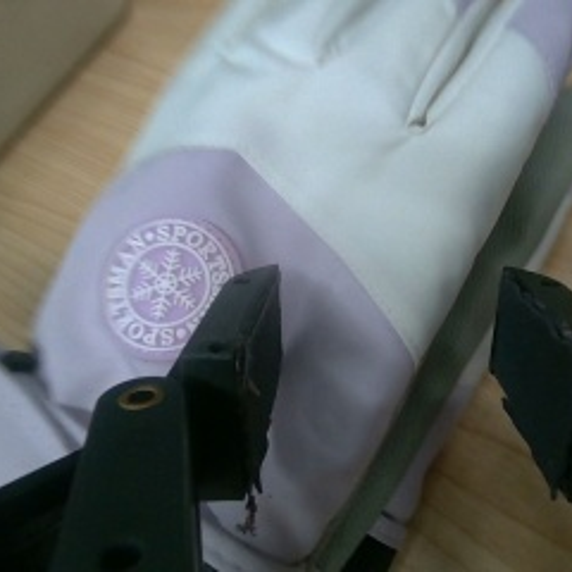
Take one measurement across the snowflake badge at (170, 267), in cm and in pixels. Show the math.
Physical size: about 2.6 cm
Edge pixels: (121, 337), (201, 224)
Size in the image = sqrt((201 - 121)^2 + (337 - 224)^2) = 138 px
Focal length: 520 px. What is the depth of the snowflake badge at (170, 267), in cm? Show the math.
Depth = focal length * physical size / size in the image = 520 * 2.6 / 138 = 9.8 cm
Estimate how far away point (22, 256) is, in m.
0.233
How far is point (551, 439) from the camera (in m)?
0.077
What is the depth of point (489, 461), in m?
0.137
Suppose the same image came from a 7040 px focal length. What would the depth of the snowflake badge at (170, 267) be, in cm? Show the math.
Depth = focal length * physical size / size in the image = 7040 * 2.6 / 138 = 132.6 cm
